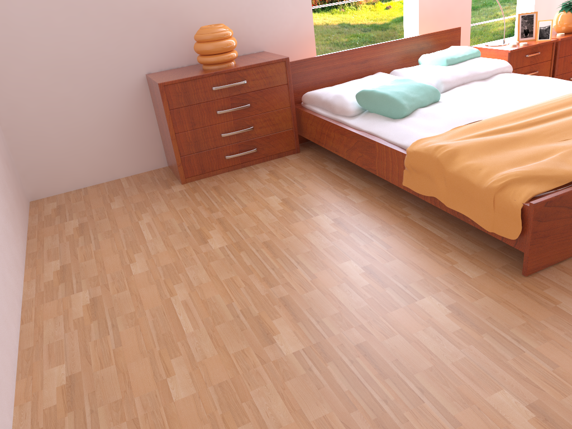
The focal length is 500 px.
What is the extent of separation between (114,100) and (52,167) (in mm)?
570

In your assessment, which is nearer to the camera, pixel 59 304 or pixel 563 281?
pixel 563 281

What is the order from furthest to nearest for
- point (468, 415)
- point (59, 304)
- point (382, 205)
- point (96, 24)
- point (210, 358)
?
point (96, 24)
point (382, 205)
point (59, 304)
point (210, 358)
point (468, 415)

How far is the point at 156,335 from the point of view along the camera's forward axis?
176cm

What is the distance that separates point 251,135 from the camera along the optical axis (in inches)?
123

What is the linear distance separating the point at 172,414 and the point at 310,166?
1.91m

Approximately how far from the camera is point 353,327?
1673 millimetres

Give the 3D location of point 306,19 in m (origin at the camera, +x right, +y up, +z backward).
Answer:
(0.14, 1.35, -3.42)

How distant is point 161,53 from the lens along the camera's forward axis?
3.11 m

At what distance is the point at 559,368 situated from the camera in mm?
1405

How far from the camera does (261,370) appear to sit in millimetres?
1544

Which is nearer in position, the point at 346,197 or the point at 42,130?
the point at 346,197

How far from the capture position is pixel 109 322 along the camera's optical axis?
187 centimetres

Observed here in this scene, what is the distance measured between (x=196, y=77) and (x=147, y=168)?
2.64 ft

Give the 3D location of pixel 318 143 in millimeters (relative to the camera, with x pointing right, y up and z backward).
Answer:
(205, 446, -3102)

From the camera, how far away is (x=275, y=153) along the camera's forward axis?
10.6 feet

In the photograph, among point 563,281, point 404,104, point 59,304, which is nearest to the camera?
point 563,281

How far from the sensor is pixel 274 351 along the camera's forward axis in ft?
5.29

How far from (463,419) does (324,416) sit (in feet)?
1.20

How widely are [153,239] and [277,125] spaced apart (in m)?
1.17

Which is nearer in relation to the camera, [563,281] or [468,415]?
[468,415]

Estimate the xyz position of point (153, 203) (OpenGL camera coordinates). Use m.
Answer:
(-0.76, 0.06, -2.84)

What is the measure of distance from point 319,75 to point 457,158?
5.07ft
